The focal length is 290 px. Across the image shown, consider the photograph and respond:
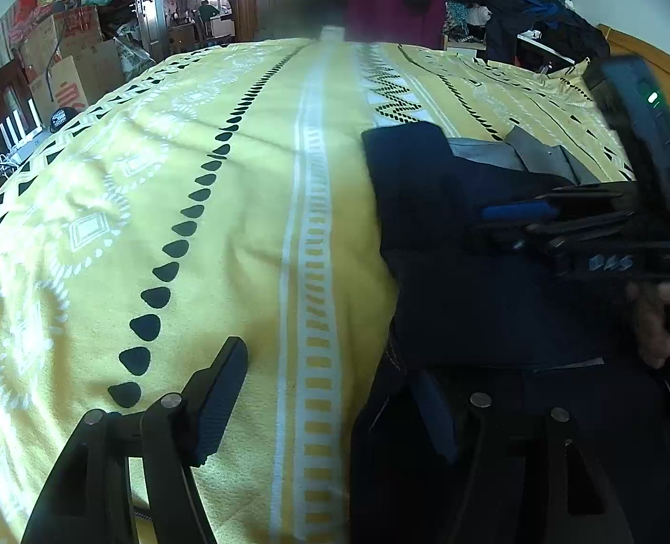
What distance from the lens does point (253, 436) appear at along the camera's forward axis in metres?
0.093

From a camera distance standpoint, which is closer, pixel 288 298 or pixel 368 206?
pixel 288 298

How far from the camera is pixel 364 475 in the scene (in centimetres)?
8.6

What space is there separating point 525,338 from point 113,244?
24.3 cm

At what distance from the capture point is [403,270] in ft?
0.459

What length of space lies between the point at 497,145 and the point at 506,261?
20.4 cm

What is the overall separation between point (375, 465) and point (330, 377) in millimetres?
39

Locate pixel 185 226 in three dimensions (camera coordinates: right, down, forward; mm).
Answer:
(-93, -29, 166)

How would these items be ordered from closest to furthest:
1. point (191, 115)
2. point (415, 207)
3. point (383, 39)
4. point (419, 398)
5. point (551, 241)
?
point (419, 398)
point (551, 241)
point (415, 207)
point (191, 115)
point (383, 39)

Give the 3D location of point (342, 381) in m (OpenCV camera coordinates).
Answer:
(0.003, 0.043, 0.111)

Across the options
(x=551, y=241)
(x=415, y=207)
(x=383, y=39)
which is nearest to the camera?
(x=551, y=241)

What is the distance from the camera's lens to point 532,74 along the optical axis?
808 millimetres

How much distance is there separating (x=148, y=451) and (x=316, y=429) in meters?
0.062

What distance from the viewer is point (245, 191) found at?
0.619 ft

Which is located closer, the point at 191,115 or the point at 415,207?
the point at 415,207

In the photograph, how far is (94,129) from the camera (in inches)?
11.36

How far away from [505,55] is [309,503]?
150.1cm

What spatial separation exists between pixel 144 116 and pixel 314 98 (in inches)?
9.28

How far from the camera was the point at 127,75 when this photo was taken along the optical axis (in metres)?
0.995

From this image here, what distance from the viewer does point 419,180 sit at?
0.193 meters

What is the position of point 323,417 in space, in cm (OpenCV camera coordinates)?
(-0.4, 5.5, 10.1)

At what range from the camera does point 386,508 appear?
0.076 meters

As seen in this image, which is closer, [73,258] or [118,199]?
[73,258]
